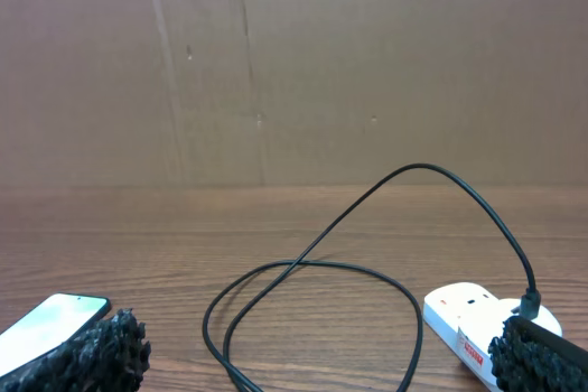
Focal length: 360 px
The horizontal offset in the image from the tool tip to the white adapter is 128 mm right.
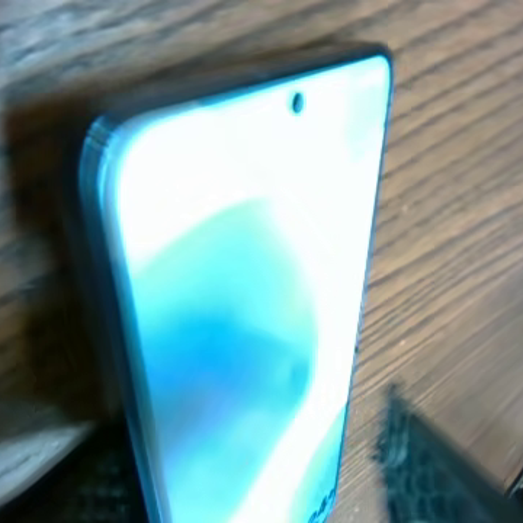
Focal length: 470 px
The horizontal offset in the image from the tool tip to the phone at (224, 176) is 3 mm left.
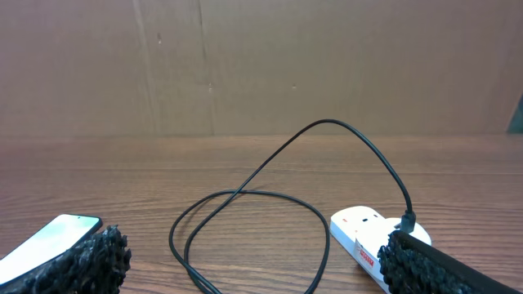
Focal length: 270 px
The horizontal offset in the image from the tool tip to the phone is 262 mm left.
